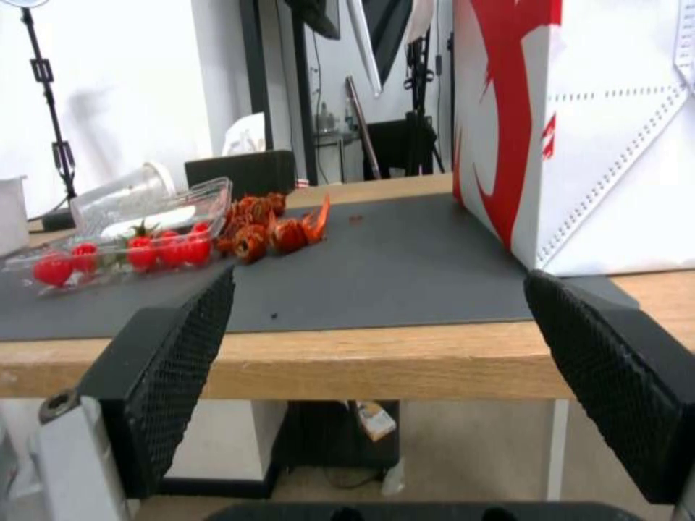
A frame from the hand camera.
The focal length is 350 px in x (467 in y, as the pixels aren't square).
So how far away from us is point (648, 256) in this picture?
(A) 16.2 cm
(B) 59.8 cm
(C) 25.1 cm
(D) 38.7 cm
Answer: C
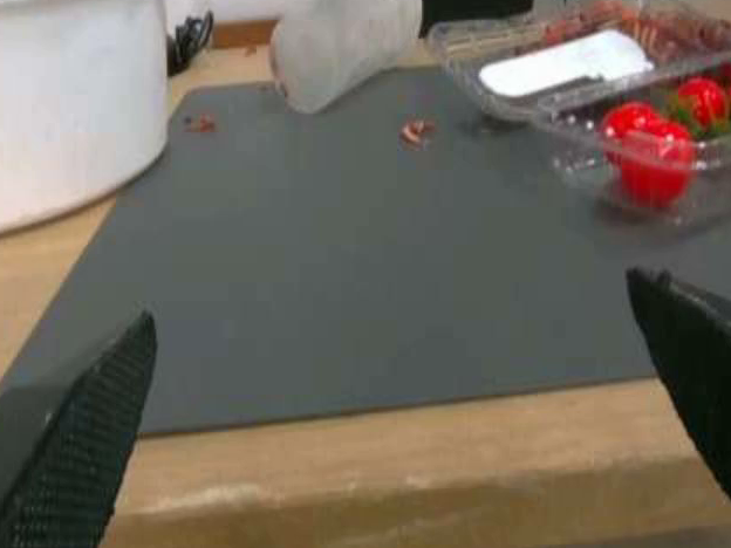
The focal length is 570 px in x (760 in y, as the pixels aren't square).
So how far away from us is point (229, 546) in this picture?
(A) 14.7 cm
(B) 31.4 cm
(C) 66.9 cm
Answer: A
